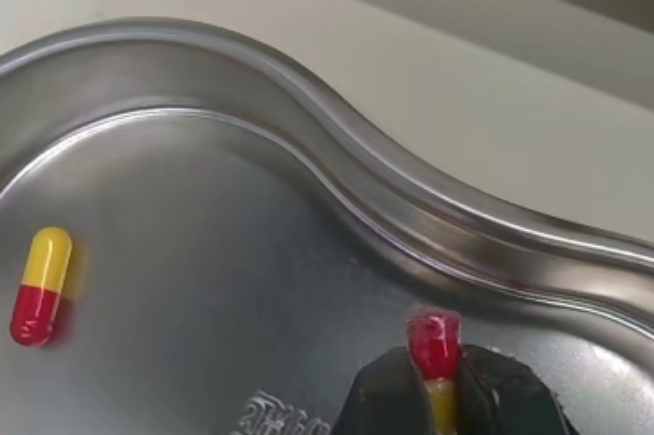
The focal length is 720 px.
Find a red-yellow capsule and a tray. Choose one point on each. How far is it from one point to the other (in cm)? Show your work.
Red-yellow capsule: pixel (42, 282), depth ≈ 12.9 cm
Tray: pixel (262, 239), depth ≈ 13.4 cm
Difference across the image ≈ 4.1 cm
Depth difference = 13.4 − 12.9 = 0.5 cm
Distance = √(difference across the image² + depth difference²) = √(4.1² + 0.5²) = 4.1 cm
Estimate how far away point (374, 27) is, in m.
0.15
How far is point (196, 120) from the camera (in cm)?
13.2
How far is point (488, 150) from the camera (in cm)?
14.1
